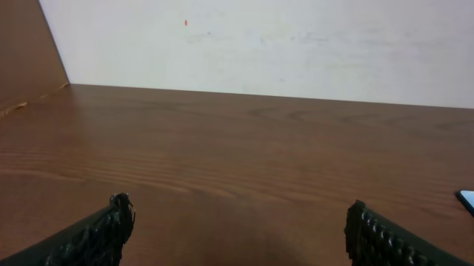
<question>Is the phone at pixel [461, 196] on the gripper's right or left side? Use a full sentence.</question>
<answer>With the gripper as reference, the phone at pixel [461, 196] sits to the right.</answer>
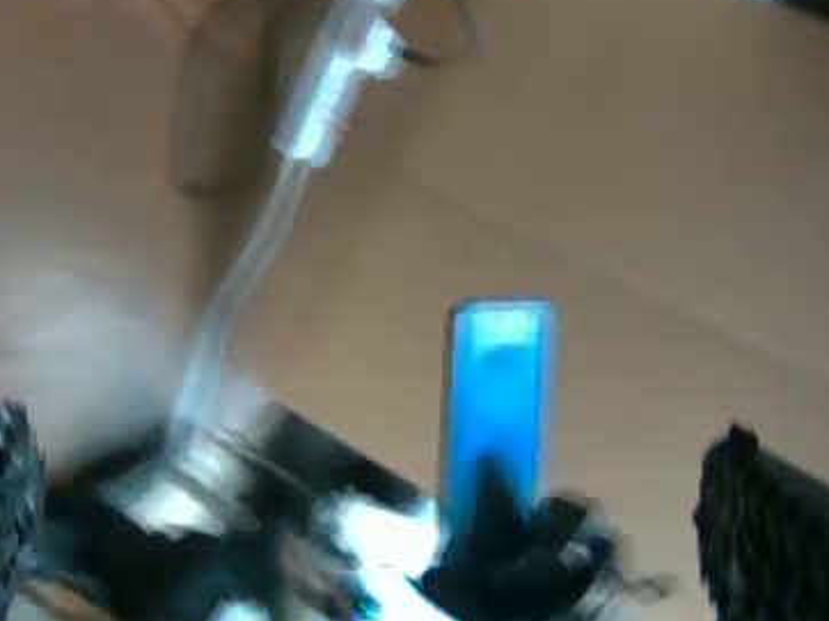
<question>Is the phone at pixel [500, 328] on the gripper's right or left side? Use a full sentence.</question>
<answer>With the gripper as reference, the phone at pixel [500, 328] sits to the right.</answer>
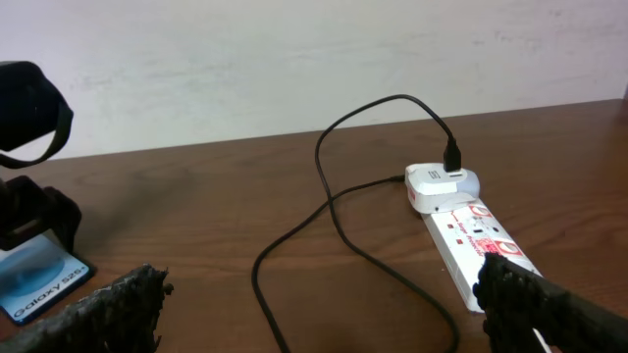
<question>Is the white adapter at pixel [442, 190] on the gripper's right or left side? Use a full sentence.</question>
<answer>With the gripper as reference, the white adapter at pixel [442, 190] sits to the right.</answer>
